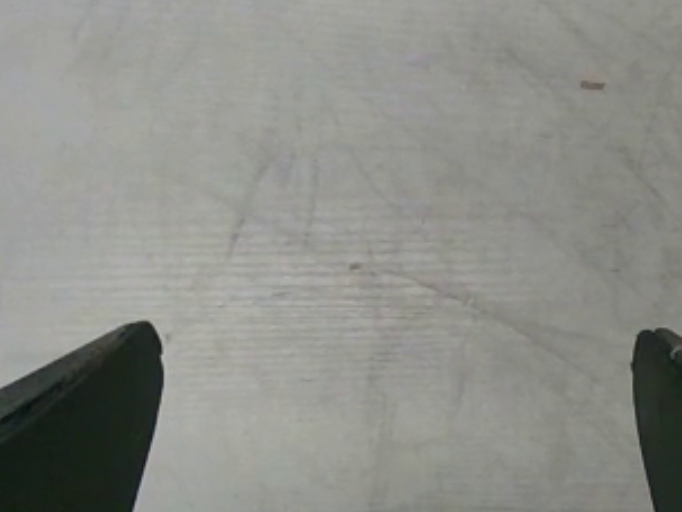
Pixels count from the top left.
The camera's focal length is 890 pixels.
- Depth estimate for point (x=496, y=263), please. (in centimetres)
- It's roughly 34.4 cm from the lens.
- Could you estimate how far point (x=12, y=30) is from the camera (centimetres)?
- 36.3 cm from the camera.
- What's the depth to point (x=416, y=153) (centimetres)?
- I'd say 35.1 cm.
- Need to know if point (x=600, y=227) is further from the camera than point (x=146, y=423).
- yep
